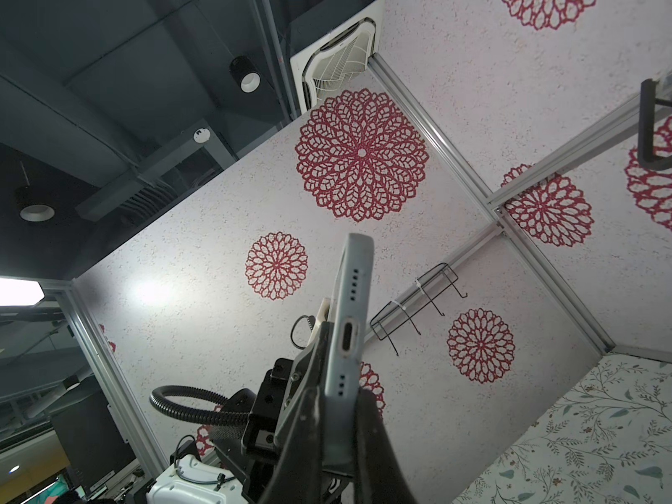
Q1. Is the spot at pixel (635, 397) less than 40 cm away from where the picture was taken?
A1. no

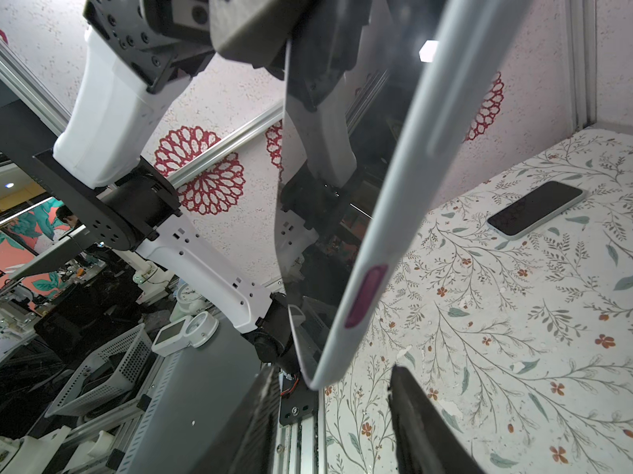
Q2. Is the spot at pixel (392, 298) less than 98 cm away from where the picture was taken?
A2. yes

